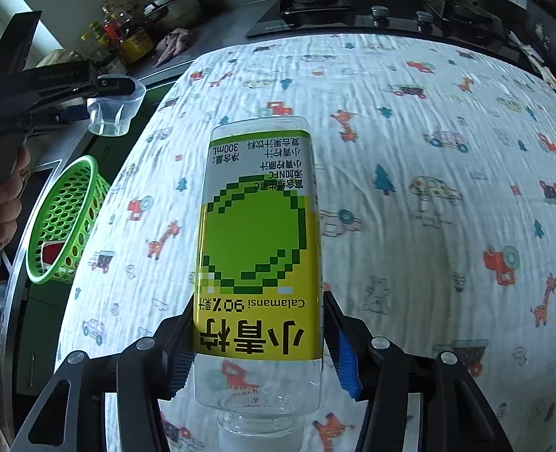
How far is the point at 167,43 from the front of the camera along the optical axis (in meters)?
0.553

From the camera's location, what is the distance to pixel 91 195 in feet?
1.010

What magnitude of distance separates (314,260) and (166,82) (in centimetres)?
71.4

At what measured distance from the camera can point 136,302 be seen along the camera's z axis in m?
0.213

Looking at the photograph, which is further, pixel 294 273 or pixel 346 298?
pixel 346 298

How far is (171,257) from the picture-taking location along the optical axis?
225 mm

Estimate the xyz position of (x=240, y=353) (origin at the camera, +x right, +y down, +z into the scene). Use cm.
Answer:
(-1.3, 4.6, 8.1)

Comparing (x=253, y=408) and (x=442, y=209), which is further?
(x=442, y=209)

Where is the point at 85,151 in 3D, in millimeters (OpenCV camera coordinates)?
(-548, -221, 533)

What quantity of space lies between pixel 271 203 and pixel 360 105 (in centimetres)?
22.1

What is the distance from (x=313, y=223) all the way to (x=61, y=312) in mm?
794

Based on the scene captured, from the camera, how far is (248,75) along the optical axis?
33.6cm

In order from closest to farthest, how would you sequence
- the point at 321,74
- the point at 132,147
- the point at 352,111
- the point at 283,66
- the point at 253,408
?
1. the point at 253,408
2. the point at 352,111
3. the point at 321,74
4. the point at 283,66
5. the point at 132,147

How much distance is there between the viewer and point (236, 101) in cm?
30.9

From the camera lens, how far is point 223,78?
1.170 ft

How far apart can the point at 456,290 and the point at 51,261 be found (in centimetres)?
55.4

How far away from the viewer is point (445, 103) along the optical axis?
0.221 metres

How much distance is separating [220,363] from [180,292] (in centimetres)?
14.1

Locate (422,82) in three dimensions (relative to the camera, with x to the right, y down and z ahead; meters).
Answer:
(0.192, -0.187, 0.244)

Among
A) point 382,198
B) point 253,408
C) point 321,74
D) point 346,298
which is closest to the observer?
point 253,408

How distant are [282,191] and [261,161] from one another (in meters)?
0.018

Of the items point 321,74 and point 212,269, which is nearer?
point 212,269

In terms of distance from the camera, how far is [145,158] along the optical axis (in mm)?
312
